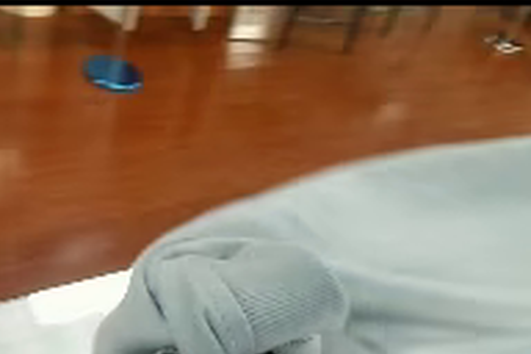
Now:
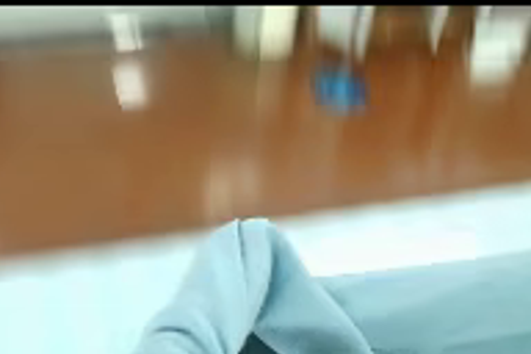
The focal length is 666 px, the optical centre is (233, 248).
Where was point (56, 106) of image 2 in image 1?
out of view
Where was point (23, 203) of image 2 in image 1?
out of view
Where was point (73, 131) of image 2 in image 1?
out of view
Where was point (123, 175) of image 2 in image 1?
out of view
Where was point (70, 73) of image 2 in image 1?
out of view
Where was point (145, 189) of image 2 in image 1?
out of view
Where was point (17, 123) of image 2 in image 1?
out of view
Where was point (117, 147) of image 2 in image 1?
out of view
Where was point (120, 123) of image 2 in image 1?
out of view
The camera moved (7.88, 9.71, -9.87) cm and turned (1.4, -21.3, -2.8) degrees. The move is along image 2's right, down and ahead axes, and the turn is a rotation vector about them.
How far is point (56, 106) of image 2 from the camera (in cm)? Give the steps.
Same point in image 1: out of view, so can't triangulate
Depth by eye: about 118.0 cm
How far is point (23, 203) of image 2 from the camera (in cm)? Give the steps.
Same point in image 1: out of view, so can't triangulate
Depth by eye: about 99.0 cm
